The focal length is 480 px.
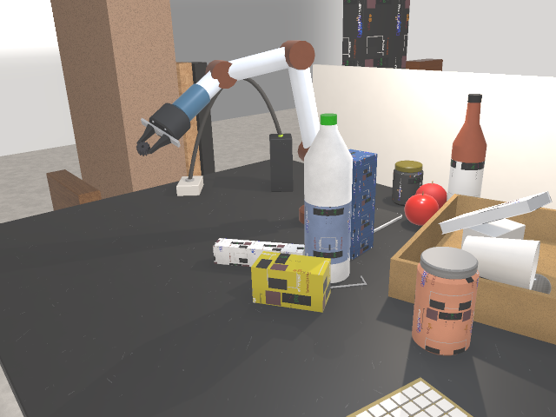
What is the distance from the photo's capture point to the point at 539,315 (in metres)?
0.724

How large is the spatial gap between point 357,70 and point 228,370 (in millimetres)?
1247

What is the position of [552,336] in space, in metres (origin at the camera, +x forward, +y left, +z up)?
(0.722, -0.412, -0.192)

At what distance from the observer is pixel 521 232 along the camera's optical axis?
99.1 centimetres

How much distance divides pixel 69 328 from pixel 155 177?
1463 mm

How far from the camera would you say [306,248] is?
92.1 centimetres

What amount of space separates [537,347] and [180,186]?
0.997 meters

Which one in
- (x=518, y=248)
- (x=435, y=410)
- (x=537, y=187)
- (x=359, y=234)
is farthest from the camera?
(x=537, y=187)

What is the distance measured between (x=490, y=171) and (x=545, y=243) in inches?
15.00

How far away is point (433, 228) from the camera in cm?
100.1

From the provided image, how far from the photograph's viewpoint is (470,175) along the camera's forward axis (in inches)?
44.43

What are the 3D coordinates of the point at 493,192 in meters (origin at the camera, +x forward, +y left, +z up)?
(1.384, -0.620, 0.046)

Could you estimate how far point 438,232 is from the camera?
104.2cm

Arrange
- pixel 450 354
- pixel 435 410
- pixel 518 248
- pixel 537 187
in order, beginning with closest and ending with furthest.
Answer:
pixel 435 410 < pixel 450 354 < pixel 518 248 < pixel 537 187

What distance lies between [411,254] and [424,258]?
0.713 ft

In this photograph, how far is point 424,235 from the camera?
0.955 meters

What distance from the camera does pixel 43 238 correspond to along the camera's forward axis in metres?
1.151

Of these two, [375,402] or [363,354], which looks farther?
[363,354]

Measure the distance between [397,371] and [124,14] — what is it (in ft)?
5.867

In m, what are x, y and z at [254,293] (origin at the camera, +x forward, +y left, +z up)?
(0.849, 0.042, -0.149)

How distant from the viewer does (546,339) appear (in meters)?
0.729

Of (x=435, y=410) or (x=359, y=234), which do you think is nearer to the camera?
(x=435, y=410)

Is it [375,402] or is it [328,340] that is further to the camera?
[328,340]
